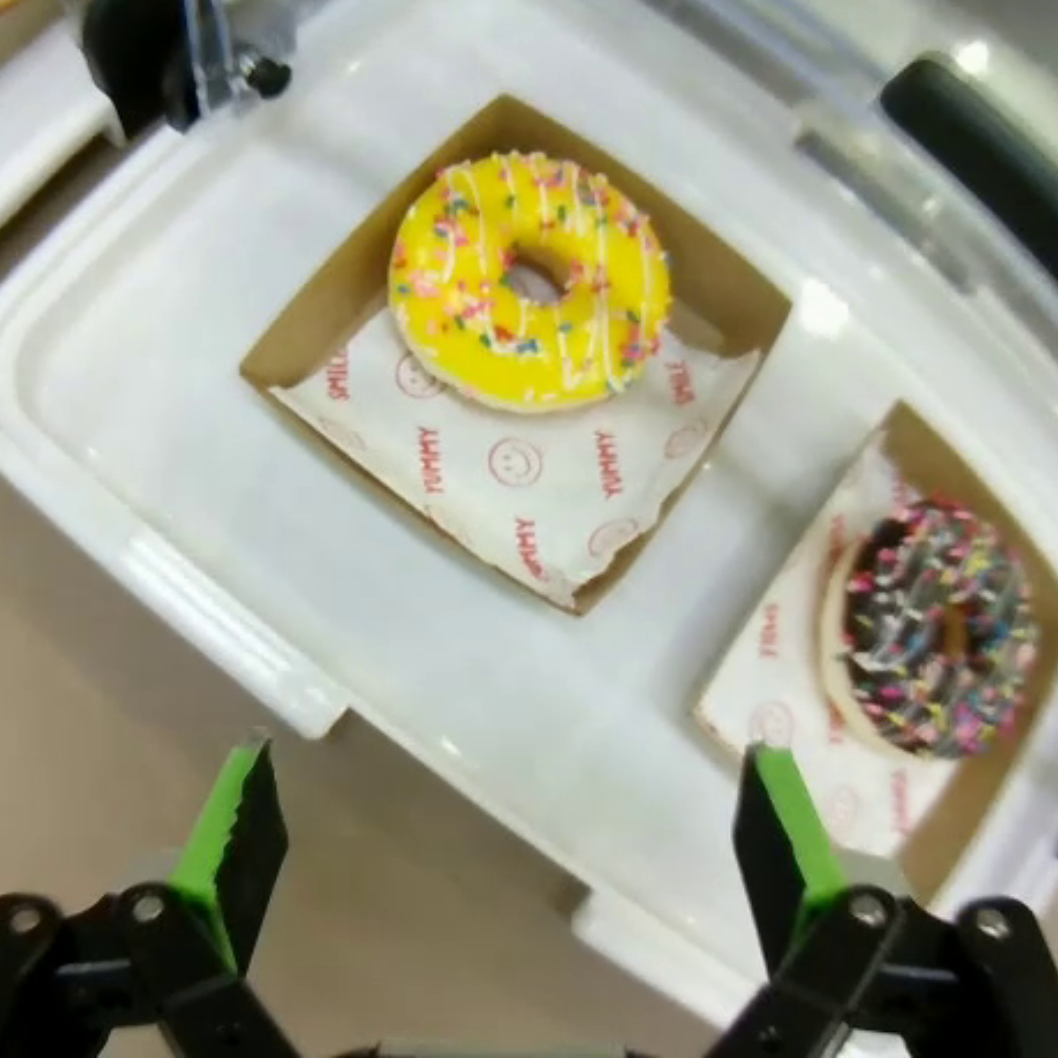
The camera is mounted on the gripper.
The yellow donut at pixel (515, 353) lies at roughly 25.5 cm from the camera.
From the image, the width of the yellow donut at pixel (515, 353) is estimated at 9.2 cm.
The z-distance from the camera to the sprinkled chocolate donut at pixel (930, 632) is 25.1 cm.
